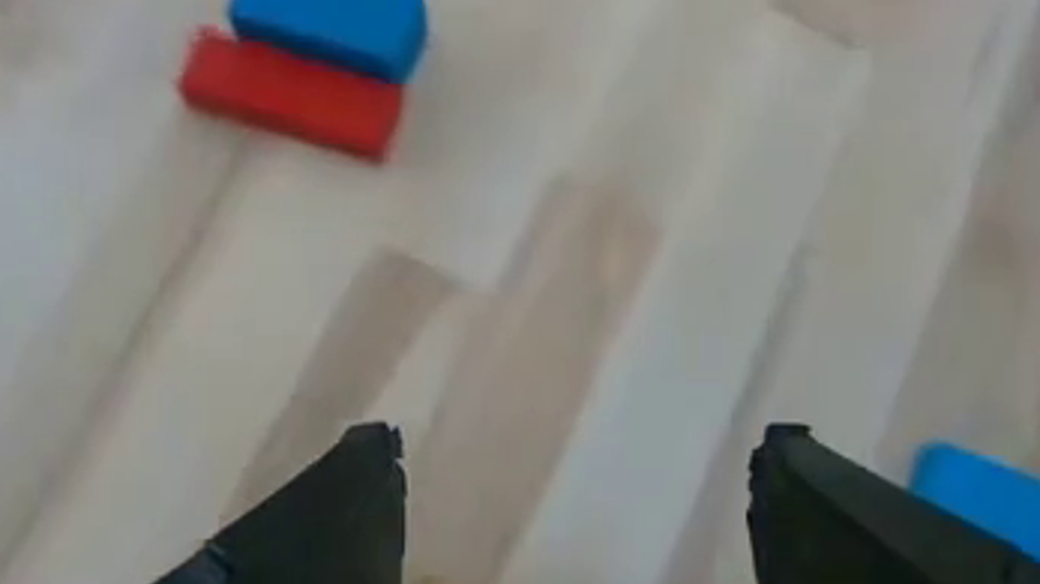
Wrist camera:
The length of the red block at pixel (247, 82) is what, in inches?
Roughly 3 in.

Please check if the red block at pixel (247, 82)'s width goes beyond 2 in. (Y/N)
N.

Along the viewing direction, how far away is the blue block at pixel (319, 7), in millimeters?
Roughly 320 mm.

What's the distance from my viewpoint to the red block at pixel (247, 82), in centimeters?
Roughly 33 cm.

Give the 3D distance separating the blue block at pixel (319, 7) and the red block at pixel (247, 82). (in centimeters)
Roughly 4 cm.

